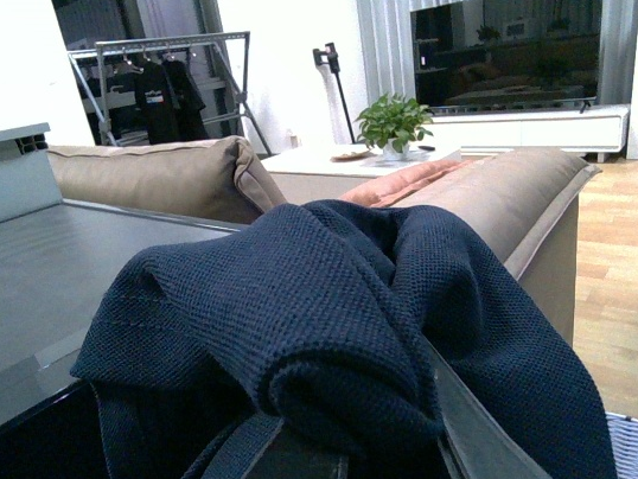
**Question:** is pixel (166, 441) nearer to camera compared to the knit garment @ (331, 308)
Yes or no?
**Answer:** no

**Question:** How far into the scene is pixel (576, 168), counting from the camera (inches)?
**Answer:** about 44.4 in

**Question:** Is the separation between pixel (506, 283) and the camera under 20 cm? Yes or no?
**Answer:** yes

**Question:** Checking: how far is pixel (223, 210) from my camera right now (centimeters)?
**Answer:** about 79.0 cm

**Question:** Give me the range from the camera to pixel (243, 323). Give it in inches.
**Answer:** about 2.5 in

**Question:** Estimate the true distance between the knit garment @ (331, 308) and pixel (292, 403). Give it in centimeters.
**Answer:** about 1.3 cm

